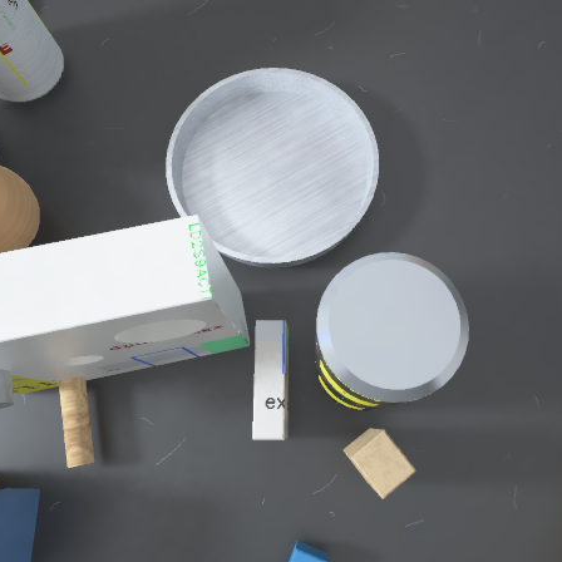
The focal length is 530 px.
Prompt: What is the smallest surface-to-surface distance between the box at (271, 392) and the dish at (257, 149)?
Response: 36 millimetres

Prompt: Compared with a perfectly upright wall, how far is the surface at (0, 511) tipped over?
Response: 0 degrees

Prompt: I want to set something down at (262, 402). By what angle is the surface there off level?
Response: 0 degrees

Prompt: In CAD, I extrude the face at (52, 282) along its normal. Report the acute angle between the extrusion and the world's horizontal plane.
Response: 90 degrees

